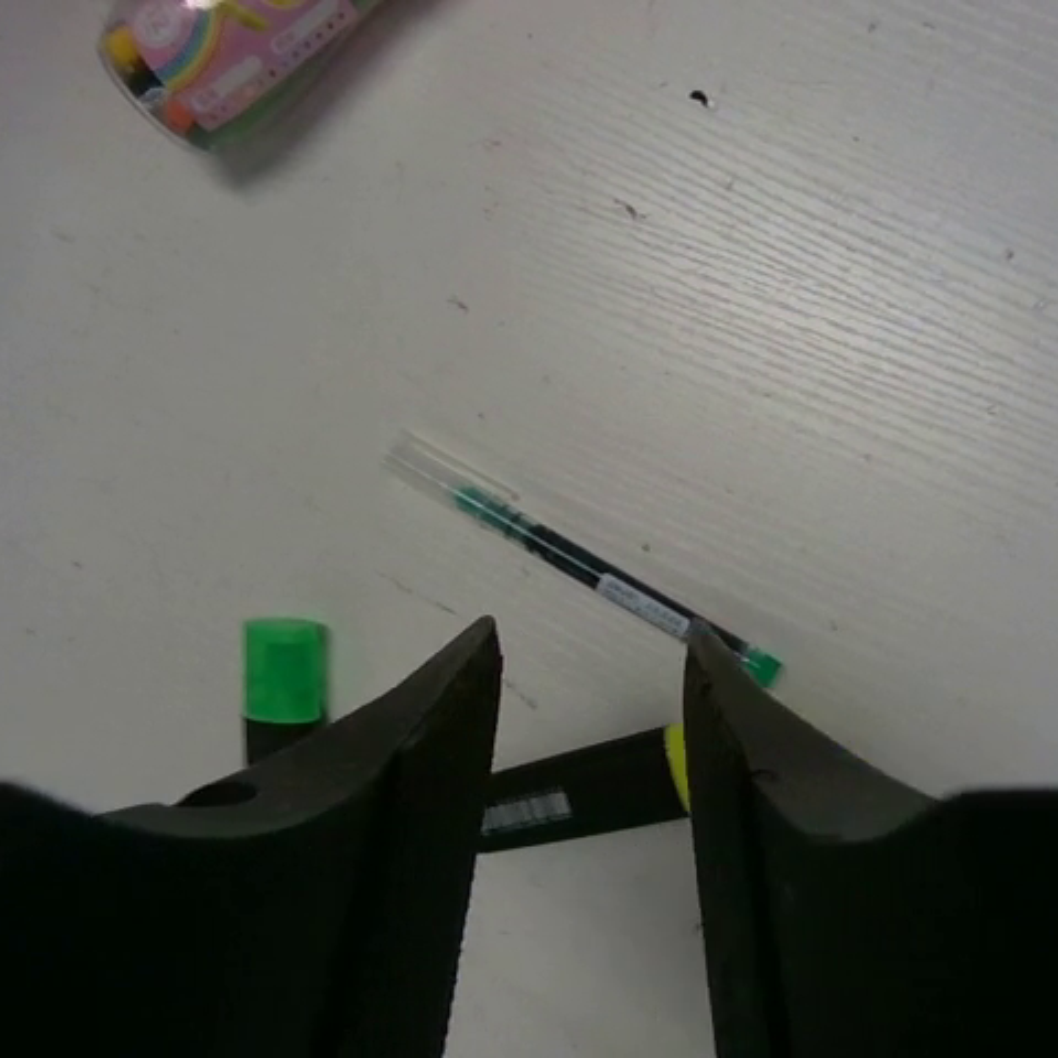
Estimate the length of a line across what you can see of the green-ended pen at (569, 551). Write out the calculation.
Physical span ≈ 14.3 cm
Endpoints: (393, 448), (777, 674)
Apparent span = √((777 − 393)² + (674 − 448)²) = 446 px
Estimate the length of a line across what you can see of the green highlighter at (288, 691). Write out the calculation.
Physical span ≈ 2.6 cm
Endpoints: (245, 691), (327, 691)
Apparent span = 327 − 245 = 82 px
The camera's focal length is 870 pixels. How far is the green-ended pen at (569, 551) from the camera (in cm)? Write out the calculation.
Depth = focal length × physical span / apparent span = 870 × 14.3 / 446 = 27.9 cm
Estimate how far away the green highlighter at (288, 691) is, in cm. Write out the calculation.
Depth = focal length × physical span / apparent span = 870 × 2.6 / 82 = 27.6 cm
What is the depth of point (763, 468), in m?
0.26
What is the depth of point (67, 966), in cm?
4.0
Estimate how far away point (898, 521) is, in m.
0.25
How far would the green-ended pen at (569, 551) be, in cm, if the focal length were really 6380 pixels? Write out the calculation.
Depth = focal length × physical span / apparent span = 6380 × 14.3 / 446 = 204.6 cm
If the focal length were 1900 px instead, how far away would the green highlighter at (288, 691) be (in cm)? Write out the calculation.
Depth = focal length × physical span / apparent span = 1900 × 2.6 / 82 = 60.2 cm
